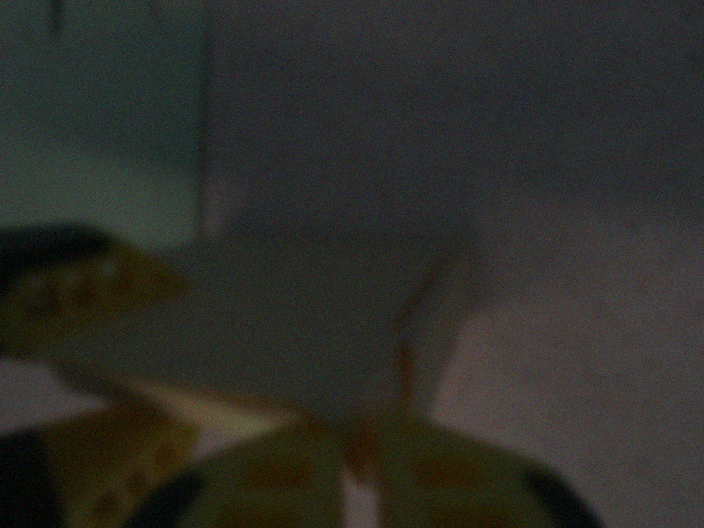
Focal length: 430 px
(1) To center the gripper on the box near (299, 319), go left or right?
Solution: Left.
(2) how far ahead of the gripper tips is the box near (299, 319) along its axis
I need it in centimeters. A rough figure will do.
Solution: ~3 cm.
